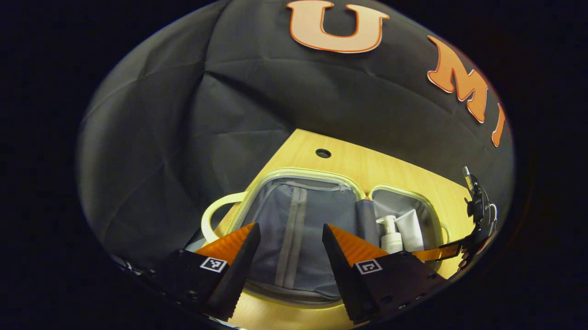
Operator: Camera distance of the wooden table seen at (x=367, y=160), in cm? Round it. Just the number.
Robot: 50
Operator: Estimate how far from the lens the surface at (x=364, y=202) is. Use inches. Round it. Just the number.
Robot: 10
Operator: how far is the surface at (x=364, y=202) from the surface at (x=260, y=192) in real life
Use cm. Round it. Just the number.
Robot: 21
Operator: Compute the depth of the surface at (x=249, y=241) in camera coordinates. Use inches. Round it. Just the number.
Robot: 4
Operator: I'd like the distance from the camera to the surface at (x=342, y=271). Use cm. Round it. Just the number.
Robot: 7
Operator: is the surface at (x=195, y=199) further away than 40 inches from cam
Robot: Nope.
